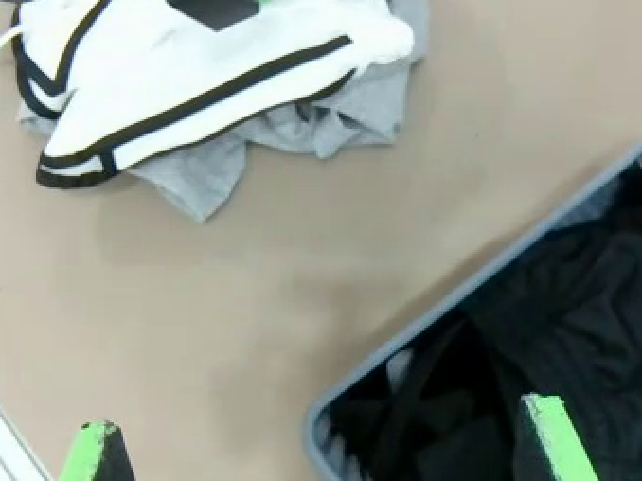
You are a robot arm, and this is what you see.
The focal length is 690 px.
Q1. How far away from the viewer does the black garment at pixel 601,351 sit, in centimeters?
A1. The black garment at pixel 601,351 sits about 33.3 cm away.

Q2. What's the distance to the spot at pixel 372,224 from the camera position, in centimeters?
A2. The depth is 47.1 cm.

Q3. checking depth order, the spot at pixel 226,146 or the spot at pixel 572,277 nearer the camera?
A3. It's the spot at pixel 572,277.

